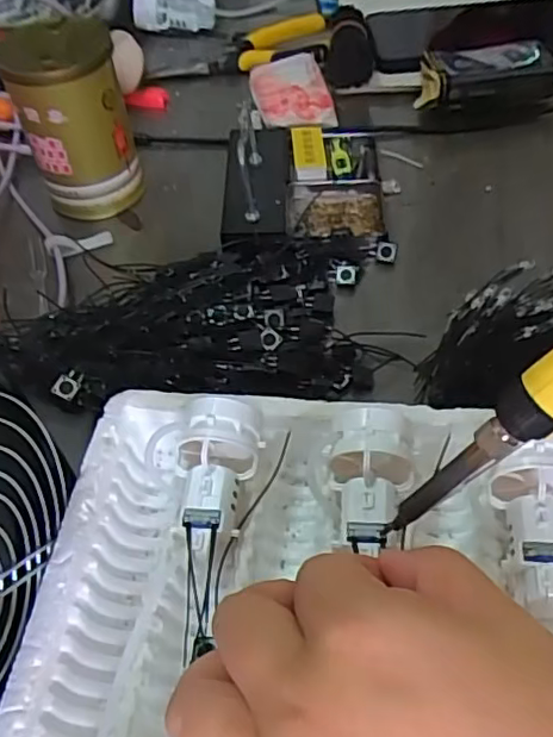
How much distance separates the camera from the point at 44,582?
251mm

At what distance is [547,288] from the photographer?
0.389 meters

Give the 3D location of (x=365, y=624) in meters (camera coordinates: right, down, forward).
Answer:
(0.023, 0.066, 0.169)

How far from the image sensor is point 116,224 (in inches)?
18.05

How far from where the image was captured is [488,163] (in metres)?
0.510

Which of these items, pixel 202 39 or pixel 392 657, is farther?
pixel 202 39

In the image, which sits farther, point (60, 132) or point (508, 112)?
point (508, 112)

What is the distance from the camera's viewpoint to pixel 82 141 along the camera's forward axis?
42.5 centimetres

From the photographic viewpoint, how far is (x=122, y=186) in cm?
45.8

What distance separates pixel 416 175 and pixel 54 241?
0.803 feet

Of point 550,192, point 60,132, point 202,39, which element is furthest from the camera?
point 202,39

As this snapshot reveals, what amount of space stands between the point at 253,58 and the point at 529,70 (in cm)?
21.3

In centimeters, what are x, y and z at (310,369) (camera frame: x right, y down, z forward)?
(1.8, 0.1, 35.4)

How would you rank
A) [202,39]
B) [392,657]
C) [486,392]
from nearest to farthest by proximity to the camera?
1. [392,657]
2. [486,392]
3. [202,39]

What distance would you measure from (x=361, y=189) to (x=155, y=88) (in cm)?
20.7

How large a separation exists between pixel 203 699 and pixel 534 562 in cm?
13.2

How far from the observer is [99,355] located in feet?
1.188

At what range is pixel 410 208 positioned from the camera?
45.5 cm

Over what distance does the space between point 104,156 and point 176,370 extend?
0.557 ft

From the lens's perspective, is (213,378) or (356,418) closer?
(356,418)

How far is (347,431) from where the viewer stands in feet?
0.894

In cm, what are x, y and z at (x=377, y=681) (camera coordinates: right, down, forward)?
(2.5, 7.8, 16.1)

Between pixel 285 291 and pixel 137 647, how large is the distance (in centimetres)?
21.3
